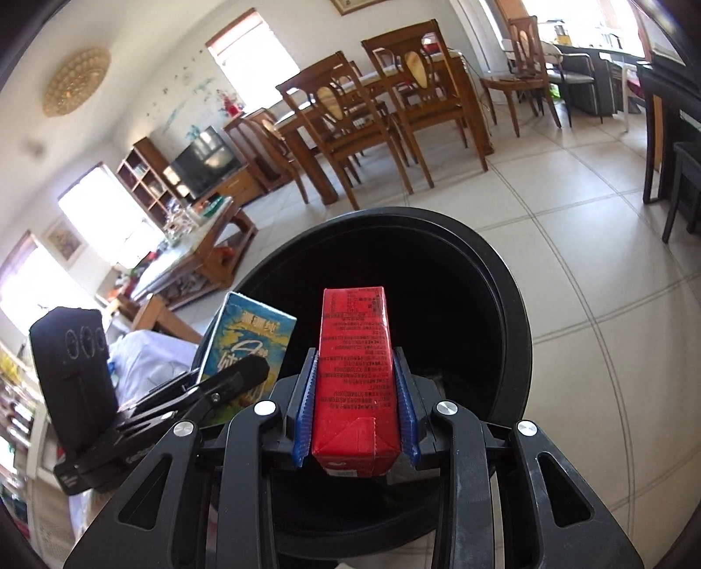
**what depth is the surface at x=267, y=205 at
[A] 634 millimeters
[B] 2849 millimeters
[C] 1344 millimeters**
B

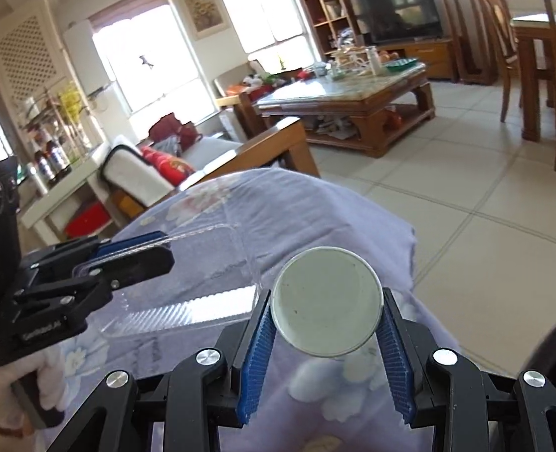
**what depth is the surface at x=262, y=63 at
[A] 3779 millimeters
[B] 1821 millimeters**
A

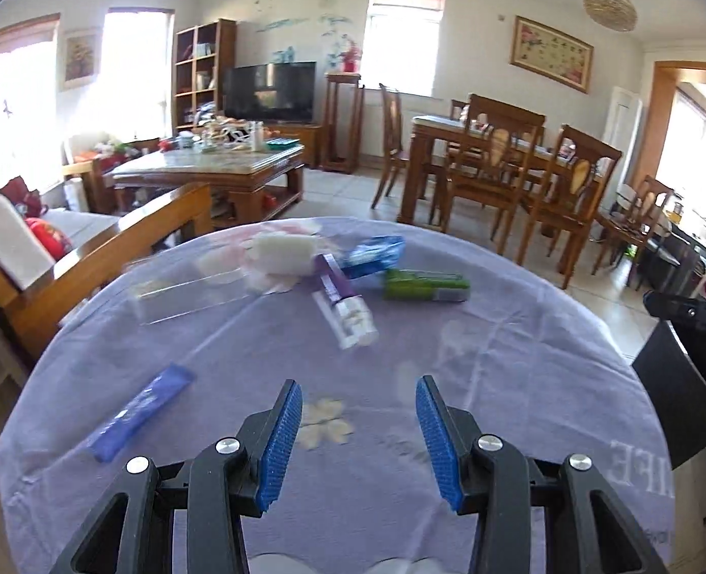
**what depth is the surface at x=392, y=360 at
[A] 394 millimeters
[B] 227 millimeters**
B

